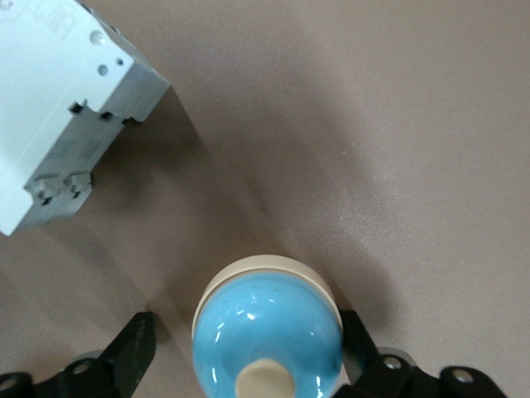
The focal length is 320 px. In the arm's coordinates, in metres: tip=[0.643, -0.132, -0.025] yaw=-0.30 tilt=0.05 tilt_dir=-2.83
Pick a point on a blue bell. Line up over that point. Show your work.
Blue bell: pixel (269, 327)
Going straight down, the gripper lands at: (245, 317)
Error right in the picture ≈ 0.013 m
Error up in the picture ≈ 0.024 m (as if seen from straight overhead; perspective puts the point's pixel below the landing spot)
Picture right, in the arm's axes = (cos(yaw), sin(yaw)) = (cos(-0.30), sin(-0.30)) = (0.955, -0.296)
Picture up, in the arm's axes = (-sin(yaw), cos(yaw)) = (0.296, 0.955)
Move = error right × picture right + error up × picture up = 0.013 × (0.955, -0.296) + 0.024 × (0.296, 0.955) = (0.020, 0.019) m
New position = tip + move = (0.643, -0.132) + (0.020, 0.019) = (0.663, -0.113) m
Length of the move = √(0.020² + 0.019²) = 0.028 m
Lined up before the move (within 0.02 m)? 0.028 ≥ 0.02, so no
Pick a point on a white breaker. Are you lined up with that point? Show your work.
White breaker: pixel (58, 107)
Going straight down, the gripper lands at: (245, 317)
Error right in the picture ≈ -0.052 m
Error up in the picture ≈ 0.097 m
Picture right, in the arm's axes = (cos(yaw), sin(yaw)) = (cos(-0.30), sin(-0.30)) = (0.955, -0.296)
Picture up, in the arm's axes = (-sin(yaw), cos(yaw)) = (0.296, 0.955)
Move = error right × picture right + error up × picture up = -0.052 × (0.955, -0.296) + 0.097 × (0.296, 0.955) = (-0.021, 0.108) m
New position = tip + move = (0.643, -0.132) + (-0.021, 0.108) = (0.622, -0.024) m
Length of the move = √((-0.021)² + 0.108²) = 0.110 m
Lined up (within 0.02 m)? 0.110 ≥ 0.02, so no
